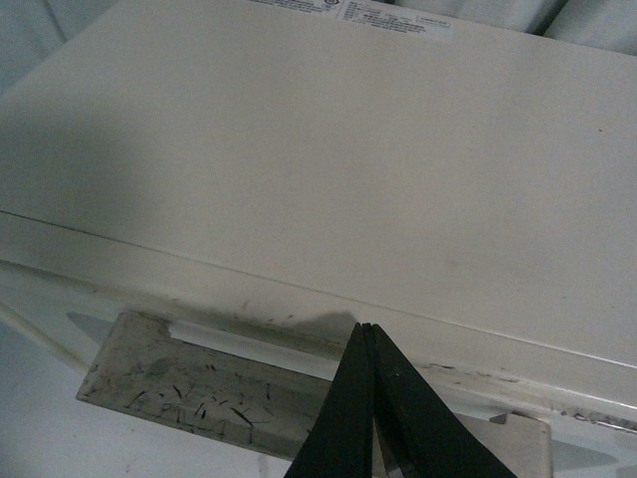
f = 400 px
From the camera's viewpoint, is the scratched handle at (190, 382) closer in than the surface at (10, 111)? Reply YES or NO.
YES
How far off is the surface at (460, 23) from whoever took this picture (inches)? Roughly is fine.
Estimated at 9 in.
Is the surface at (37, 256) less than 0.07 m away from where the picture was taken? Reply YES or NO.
NO
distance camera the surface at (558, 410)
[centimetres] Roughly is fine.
The surface at (558, 410) sits about 11 cm away.
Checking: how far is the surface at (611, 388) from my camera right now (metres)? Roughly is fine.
I'd say 0.11 m.
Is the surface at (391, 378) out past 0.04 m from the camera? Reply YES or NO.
YES
